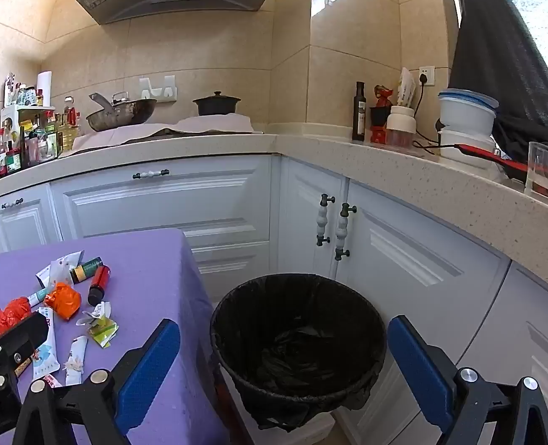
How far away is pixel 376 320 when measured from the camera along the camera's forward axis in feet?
1.213

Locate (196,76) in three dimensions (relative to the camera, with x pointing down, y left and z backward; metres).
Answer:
(-0.752, 0.393, -1.115)

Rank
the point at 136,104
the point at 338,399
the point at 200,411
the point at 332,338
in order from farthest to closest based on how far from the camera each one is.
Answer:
the point at 136,104 > the point at 332,338 > the point at 338,399 > the point at 200,411

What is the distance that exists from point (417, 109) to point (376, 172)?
760 mm

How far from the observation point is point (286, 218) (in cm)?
83.0

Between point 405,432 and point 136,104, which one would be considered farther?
point 136,104

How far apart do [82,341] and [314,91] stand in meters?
0.944

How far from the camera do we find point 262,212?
0.886m

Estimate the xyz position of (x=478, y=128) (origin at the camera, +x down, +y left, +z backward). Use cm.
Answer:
(-26.2, -51.7, -47.4)

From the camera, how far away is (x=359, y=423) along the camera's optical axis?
1.474 ft

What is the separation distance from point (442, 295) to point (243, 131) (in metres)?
0.732

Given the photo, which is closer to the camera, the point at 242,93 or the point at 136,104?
the point at 136,104

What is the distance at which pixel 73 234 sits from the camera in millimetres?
696

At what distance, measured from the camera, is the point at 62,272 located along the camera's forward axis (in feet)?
0.868

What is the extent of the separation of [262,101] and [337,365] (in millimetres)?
1254

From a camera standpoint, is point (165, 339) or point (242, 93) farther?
point (242, 93)

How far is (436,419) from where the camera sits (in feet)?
0.167

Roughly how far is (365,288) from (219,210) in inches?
21.67

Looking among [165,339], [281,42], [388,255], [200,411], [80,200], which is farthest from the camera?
[281,42]

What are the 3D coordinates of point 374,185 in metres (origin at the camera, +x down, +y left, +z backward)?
(-0.057, -0.148, -0.360)

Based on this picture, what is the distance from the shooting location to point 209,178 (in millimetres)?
789

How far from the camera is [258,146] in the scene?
2.567ft

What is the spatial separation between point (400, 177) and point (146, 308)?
0.356 metres
